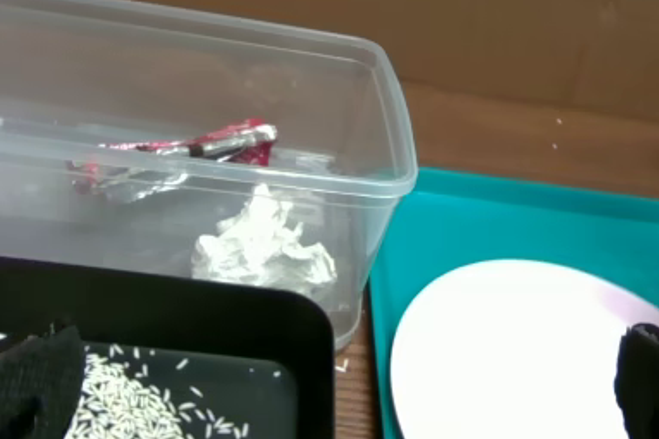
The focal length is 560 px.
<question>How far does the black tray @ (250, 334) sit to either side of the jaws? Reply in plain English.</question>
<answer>Seen from the wrist camera, the black tray @ (250, 334) is offset from the fingertips by 50 millimeters to the left.</answer>
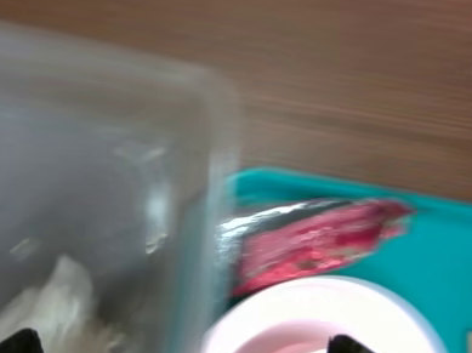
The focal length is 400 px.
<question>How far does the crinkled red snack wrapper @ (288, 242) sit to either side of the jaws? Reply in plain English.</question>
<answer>Seen from the wrist camera, the crinkled red snack wrapper @ (288, 242) is offset from the fingertips by 63 millimeters to the right.</answer>
